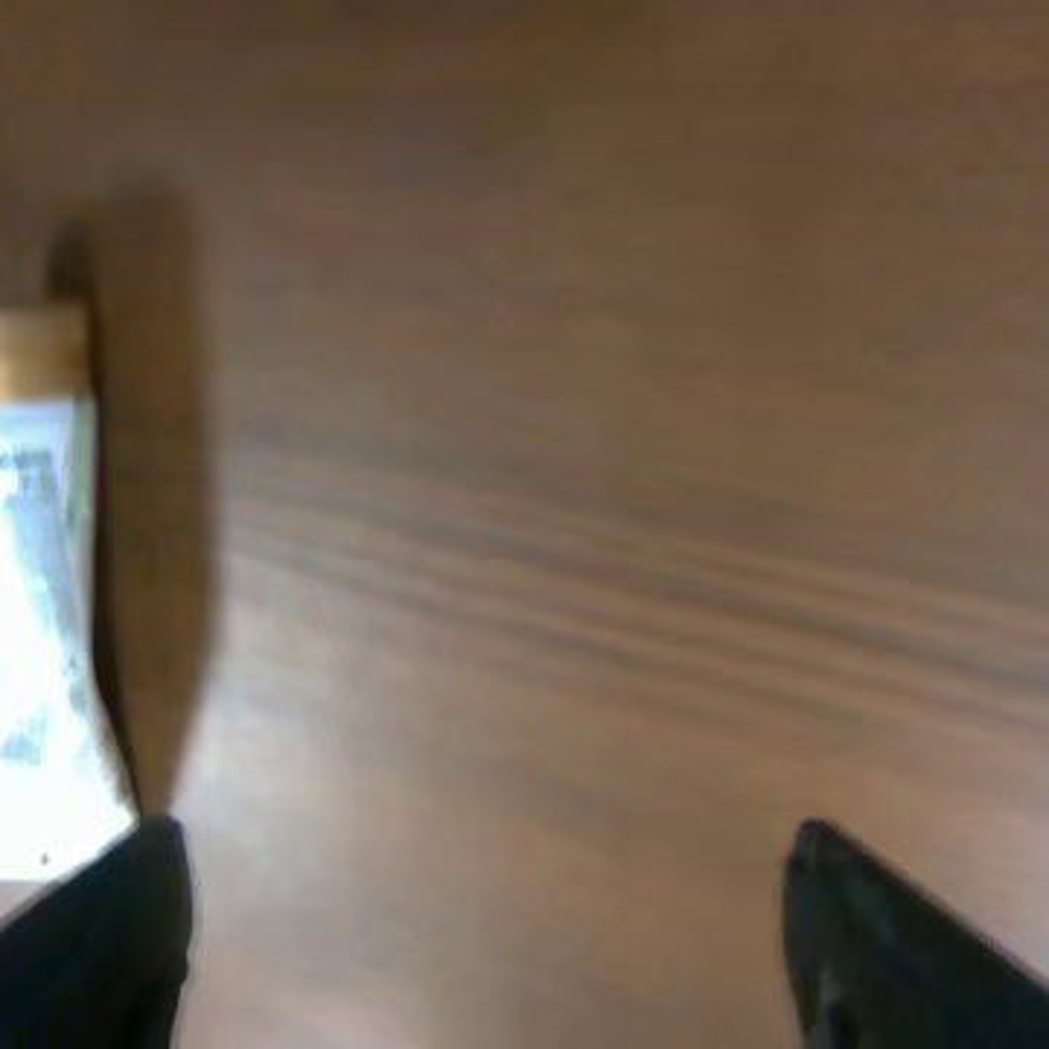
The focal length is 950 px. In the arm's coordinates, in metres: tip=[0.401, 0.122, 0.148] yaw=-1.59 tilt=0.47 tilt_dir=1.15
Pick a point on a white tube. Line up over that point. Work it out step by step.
White tube: at (39, 805)
Going straight down, the gripper lands at: (756, 520)
Gap right in the image ≈ -0.232 m
Gap up in the image ≈ -0.123 m
Image right, in the arm's axes = (cos(yaw), sin(yaw)) = (cos(-1.59), sin(-1.59)) = (-0.019, -1.000)
Image up, in the arm's axes = (-sin(yaw), cos(yaw)) = (1.000, -0.019)
Move = gap right × image right + gap up × image up = -0.232 × (-0.019, -1.000) + (-0.123) × (1.000, -0.019) = (-0.119, 0.234) m
Target = tip + move = (0.401, 0.122) + (-0.119, 0.234) = (0.282, 0.356) m
Length of the move = √((-0.119)² + 0.234²) = 0.263 m
Lined up before the move (within 0.02 m)? 0.263 ≥ 0.02, so no
